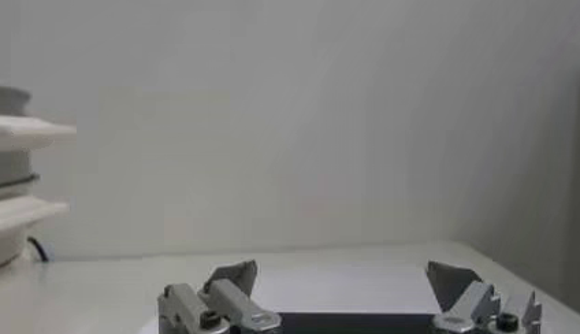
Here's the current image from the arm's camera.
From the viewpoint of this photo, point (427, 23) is 26 inches away.
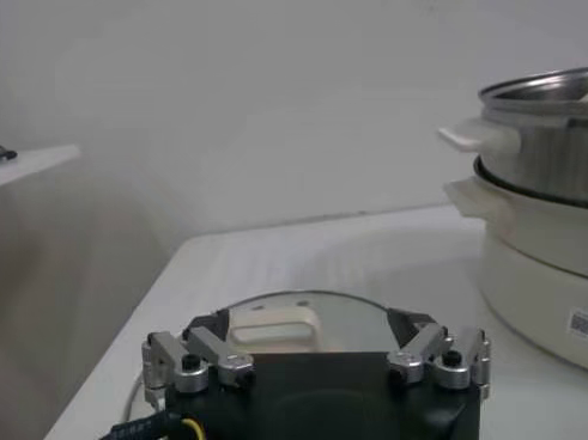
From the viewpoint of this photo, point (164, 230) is 30 inches away.
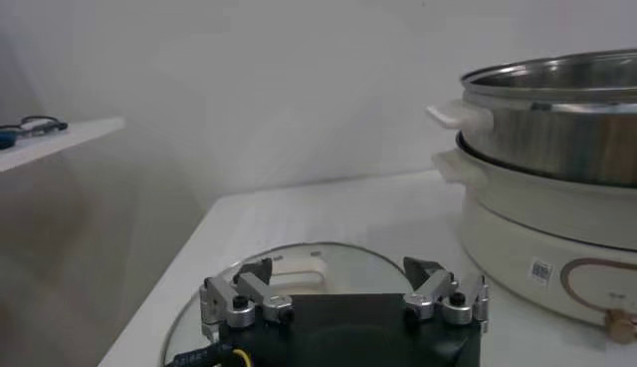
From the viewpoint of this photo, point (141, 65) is 25 inches away.
